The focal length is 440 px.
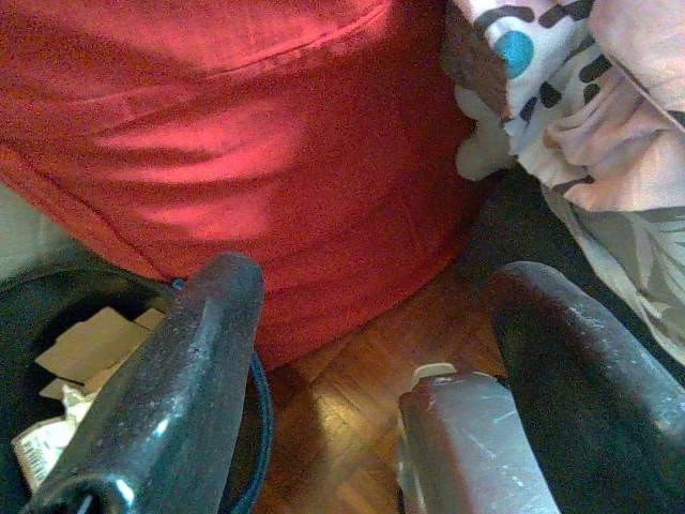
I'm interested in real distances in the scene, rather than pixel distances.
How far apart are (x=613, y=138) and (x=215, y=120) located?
236 mm

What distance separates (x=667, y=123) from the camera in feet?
0.745

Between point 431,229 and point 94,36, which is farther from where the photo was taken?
point 431,229

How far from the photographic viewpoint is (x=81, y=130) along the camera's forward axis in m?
0.204

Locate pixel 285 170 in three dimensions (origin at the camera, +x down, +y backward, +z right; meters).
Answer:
(-0.065, -0.321, -0.044)

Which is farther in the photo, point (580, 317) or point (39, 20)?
point (39, 20)

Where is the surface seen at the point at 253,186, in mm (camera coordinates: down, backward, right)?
(-52, -312, -67)

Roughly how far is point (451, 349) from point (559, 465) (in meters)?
0.557

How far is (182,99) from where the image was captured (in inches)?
8.59

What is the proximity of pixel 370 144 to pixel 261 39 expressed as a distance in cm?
15.9

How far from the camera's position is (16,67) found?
0.542 feet

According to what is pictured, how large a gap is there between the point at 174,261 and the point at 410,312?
384 mm

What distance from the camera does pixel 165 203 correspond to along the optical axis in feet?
0.914

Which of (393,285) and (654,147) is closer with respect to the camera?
(654,147)

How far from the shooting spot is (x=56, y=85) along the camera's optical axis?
178 millimetres

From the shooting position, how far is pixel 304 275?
1.429 ft

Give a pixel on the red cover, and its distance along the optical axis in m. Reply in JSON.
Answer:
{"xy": [268, 138], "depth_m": 0.288}

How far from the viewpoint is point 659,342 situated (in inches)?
14.86
